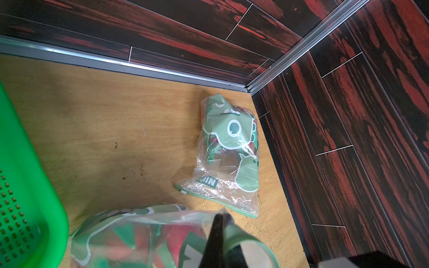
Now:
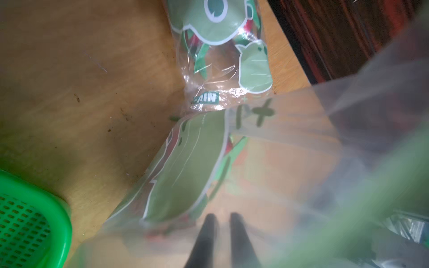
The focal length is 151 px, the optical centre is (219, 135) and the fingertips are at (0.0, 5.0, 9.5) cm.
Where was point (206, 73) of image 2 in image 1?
[214, 164]
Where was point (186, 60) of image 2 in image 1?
[204, 150]
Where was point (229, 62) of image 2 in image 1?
[232, 162]
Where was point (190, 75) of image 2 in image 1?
[202, 160]
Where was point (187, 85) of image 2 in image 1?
[197, 166]
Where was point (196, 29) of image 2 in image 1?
[218, 136]
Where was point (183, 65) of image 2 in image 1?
[201, 152]
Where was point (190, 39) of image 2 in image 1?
[212, 139]
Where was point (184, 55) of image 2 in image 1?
[204, 147]
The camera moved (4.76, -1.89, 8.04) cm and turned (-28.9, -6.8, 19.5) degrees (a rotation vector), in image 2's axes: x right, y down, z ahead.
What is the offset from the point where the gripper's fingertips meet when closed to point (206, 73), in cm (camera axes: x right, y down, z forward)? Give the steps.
Same point in image 1: (214, 164)
Lens distortion: small
With the camera's turn undone = (214, 164) rotated by (28.9, 6.8, -19.5) degrees = (229, 84)
Parallax in x = 229 - 206 = 23 px
Pixels from centre = 229 - 219 = 10 px
Depth = (focal length · move right - pixels from centre · move ahead) / parallax = (151 · 4.76 - 10 · 8.04) / 23 = (718.76 - 80.4) / 23 = 638.36 / 23 = 27.8 cm
Right of the camera ≈ -2.5 cm
Down from the camera ≈ -10.7 cm
From the fingertips = (right, down, depth) - fingertips = (-2.5, -10.7, 27.8) - (0.0, 5.0, 9.5) = (-2.5, -15.7, 18.3) cm
Would the fingertips close on that exact spot? no
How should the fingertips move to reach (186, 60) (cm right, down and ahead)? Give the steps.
Same point in image 1: (204, 150)
Lens distortion: small
With the camera's turn undone = (204, 150) rotated by (28.9, 6.8, -19.5) degrees = (214, 73)
Parallax in x = 214 - 186 = 28 px
Pixels from centre = 214 - 219 = -5 px
Depth = (focal length · move right - pixels from centre · move ahead) / parallax = (151 · 4.76 - (-5) · 8.04) / 28 = (718.76 - (-40.2)) / 28 = 758.96 / 28 = 27.1 cm
Right of the camera ≈ -6.0 cm
Down from the camera ≈ -12.7 cm
From the fingertips = (right, down, depth) - fingertips = (-6.0, -12.7, 27.1) - (0.0, 5.0, 9.5) = (-6.0, -17.7, 17.6) cm
Would the fingertips close on that exact spot? no
